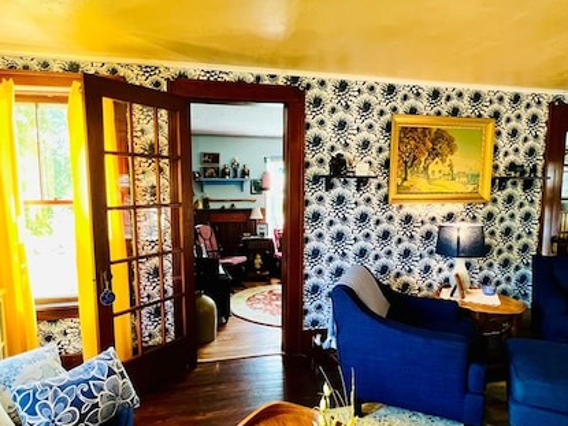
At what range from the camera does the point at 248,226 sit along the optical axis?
6713 millimetres

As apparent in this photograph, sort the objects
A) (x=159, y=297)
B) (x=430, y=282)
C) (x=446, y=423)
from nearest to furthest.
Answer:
(x=446, y=423) → (x=159, y=297) → (x=430, y=282)

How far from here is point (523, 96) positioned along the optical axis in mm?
3883

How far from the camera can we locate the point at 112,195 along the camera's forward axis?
100 inches

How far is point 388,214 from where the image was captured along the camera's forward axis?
142 inches

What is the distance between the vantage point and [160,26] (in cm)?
224

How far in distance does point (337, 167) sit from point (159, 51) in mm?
1719

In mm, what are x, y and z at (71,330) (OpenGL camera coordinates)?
(-1715, -952, -2848)

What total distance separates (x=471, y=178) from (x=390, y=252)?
1.08 meters

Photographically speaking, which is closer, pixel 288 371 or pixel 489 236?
pixel 288 371

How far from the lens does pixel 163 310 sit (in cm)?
284

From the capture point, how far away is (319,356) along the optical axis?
3351 mm

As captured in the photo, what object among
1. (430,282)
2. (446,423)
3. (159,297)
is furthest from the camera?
(430,282)

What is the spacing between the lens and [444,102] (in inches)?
145

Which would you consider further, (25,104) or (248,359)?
(248,359)

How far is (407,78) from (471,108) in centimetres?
76

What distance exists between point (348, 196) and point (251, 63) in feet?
4.70

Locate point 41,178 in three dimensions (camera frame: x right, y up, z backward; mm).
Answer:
(-1895, 263, -2776)

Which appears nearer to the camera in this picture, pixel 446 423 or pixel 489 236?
pixel 446 423

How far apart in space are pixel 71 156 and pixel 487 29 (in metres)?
2.88

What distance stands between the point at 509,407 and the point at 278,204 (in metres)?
5.40

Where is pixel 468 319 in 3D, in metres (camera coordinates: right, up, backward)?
(1.39, -0.82, -2.93)

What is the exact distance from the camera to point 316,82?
3329 millimetres
